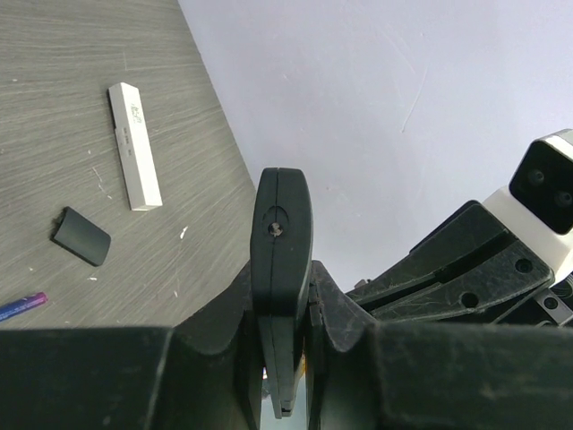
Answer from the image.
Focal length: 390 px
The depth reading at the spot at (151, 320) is 43.7cm.
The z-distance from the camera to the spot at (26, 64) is 37.3cm.
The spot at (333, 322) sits 8.1cm from the camera.
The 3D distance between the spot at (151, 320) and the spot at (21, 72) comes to 28.3cm.
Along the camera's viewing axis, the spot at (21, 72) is 36.7cm out.
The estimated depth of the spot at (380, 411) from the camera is 3.2cm.
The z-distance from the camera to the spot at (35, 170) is 35.2cm.
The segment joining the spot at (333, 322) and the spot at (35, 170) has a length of 36.8cm.
